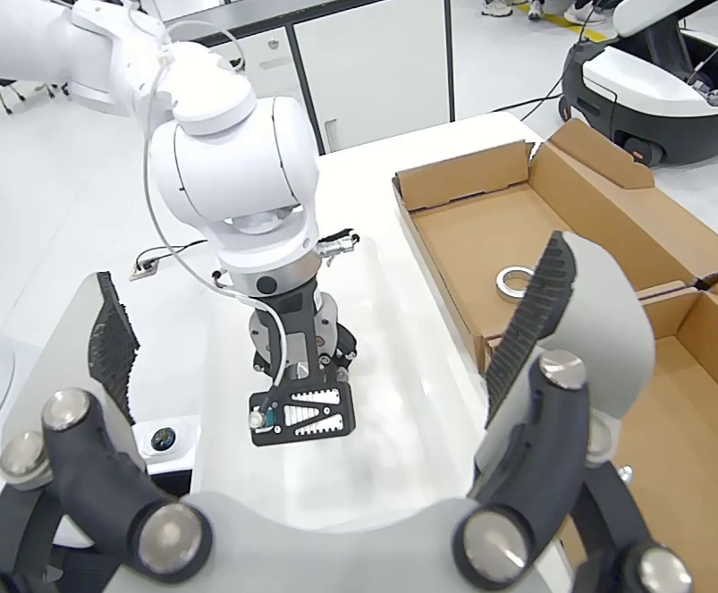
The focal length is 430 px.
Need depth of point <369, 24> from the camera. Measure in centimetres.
Maybe 90.8 cm.

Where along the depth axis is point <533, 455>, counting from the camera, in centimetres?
It's 7.3 cm away.

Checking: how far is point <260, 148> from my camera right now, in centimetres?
Approximately 25.5 cm.

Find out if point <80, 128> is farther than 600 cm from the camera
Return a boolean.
False

